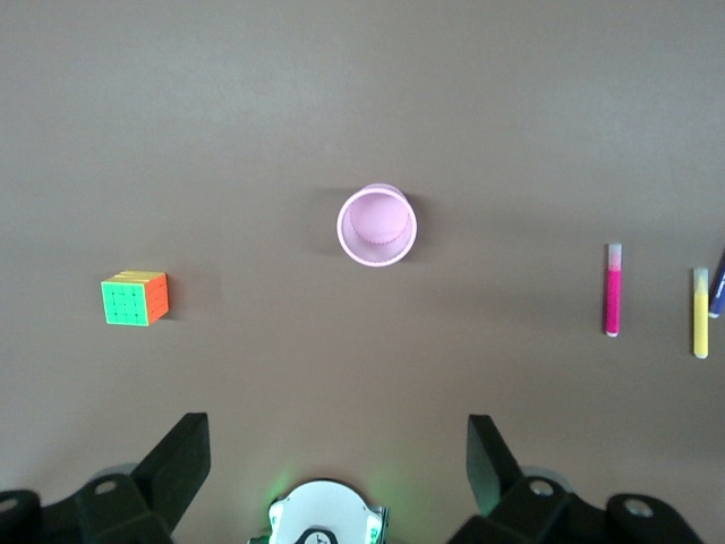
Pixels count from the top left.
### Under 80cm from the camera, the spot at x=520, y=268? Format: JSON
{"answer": true}

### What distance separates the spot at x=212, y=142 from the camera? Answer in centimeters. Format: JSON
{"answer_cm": 57.4}

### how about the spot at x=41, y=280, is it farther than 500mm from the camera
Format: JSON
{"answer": true}

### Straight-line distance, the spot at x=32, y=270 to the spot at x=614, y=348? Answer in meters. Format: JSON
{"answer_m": 0.852}

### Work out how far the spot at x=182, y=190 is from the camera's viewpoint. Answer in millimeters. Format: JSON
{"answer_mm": 594}

